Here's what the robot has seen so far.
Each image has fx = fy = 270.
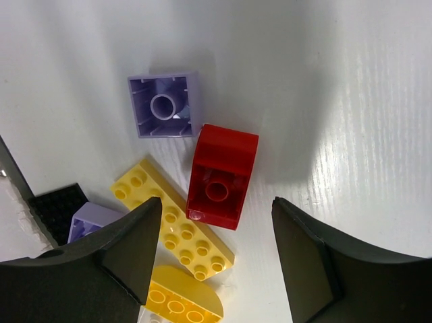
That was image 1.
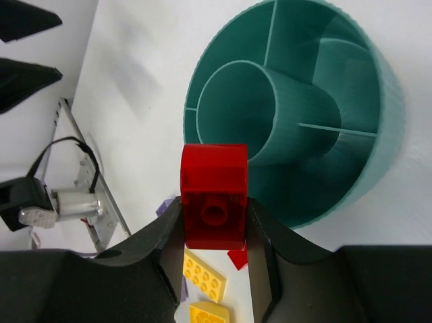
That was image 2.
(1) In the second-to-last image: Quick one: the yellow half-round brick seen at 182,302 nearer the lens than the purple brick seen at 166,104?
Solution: nope
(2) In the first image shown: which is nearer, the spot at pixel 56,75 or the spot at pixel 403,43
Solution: the spot at pixel 403,43
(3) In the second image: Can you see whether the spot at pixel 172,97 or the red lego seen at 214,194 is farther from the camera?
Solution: the spot at pixel 172,97
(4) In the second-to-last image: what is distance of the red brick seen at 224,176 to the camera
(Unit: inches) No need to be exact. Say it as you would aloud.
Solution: six inches
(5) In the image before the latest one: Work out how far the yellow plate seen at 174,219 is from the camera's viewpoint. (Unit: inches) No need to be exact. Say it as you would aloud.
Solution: seven inches
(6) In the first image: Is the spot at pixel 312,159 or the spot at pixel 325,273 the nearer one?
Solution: the spot at pixel 325,273
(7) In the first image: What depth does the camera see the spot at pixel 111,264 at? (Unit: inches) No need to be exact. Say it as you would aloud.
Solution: three inches
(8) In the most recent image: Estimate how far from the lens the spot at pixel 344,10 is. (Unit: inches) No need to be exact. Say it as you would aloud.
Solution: nine inches
